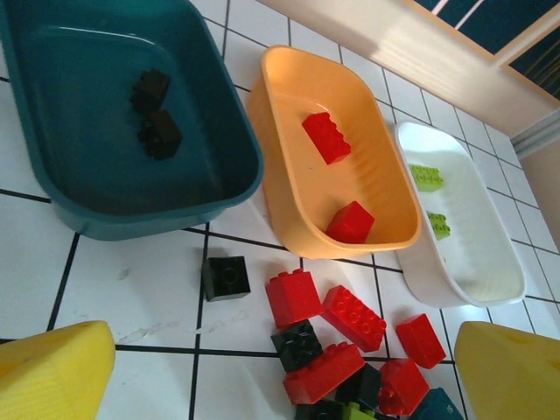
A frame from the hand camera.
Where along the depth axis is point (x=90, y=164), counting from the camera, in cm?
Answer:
28.2
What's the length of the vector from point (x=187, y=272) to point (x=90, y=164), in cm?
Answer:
11.9
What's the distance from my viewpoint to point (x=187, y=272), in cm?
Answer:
28.7
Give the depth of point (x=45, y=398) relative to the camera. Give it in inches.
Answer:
2.7
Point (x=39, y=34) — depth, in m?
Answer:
0.305
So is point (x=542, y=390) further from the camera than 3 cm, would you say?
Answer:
Yes.
